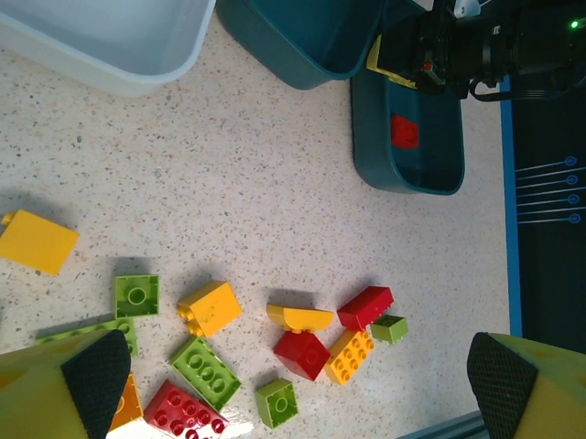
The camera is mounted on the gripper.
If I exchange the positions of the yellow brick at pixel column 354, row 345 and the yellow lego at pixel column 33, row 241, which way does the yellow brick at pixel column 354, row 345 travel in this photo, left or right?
Left
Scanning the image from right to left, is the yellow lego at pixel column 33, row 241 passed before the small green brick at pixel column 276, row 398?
No
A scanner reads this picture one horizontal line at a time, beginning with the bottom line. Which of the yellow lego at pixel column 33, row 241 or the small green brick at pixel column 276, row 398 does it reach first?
The small green brick
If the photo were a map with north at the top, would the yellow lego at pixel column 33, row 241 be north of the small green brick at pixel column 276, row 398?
Yes
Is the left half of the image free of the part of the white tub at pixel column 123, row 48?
No
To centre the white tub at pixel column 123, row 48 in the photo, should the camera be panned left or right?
Left
